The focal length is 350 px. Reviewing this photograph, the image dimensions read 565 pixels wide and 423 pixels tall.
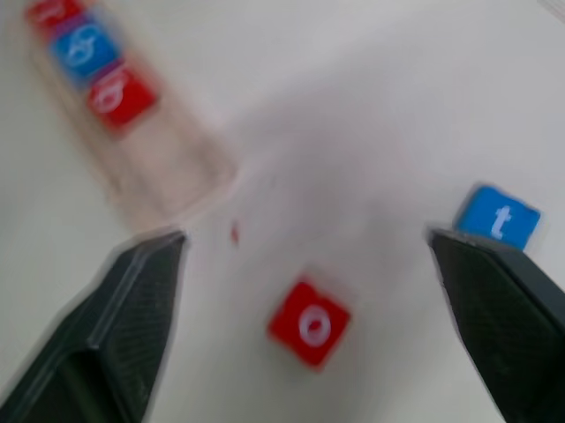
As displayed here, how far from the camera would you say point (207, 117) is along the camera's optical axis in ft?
0.677

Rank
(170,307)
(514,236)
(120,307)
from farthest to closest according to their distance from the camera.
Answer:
(514,236), (170,307), (120,307)

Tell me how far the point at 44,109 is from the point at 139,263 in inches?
7.54

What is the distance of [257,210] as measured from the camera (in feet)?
0.622

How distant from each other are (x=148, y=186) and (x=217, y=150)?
0.044 metres

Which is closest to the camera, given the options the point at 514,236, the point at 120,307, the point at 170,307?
the point at 120,307

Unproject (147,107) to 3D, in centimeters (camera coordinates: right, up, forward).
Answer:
(-7.6, 6.0, 20.1)

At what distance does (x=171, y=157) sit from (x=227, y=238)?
0.059 m

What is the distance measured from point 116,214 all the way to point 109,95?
70 mm

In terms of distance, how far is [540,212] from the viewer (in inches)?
6.78

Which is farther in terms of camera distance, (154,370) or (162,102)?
(162,102)

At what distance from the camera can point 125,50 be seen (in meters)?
0.214

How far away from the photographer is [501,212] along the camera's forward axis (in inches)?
6.73

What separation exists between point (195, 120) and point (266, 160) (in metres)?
0.050

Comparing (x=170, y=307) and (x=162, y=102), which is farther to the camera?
(x=162, y=102)

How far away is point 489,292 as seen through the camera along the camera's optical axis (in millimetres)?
73

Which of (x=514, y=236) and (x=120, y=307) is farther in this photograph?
(x=514, y=236)

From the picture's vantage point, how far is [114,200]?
0.192 meters

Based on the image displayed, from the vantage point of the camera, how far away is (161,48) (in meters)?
0.218

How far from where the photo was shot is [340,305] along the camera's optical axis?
157mm

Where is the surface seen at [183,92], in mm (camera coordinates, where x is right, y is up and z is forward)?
(-58, 72, 210)

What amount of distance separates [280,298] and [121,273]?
10.5 centimetres

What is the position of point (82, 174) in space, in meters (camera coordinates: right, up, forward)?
(-0.111, 0.021, 0.196)
